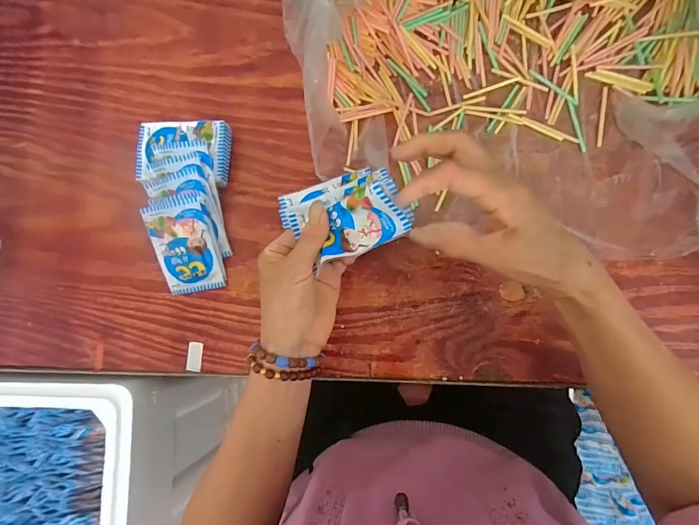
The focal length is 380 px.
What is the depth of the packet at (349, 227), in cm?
29.3
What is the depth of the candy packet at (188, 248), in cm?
42.1
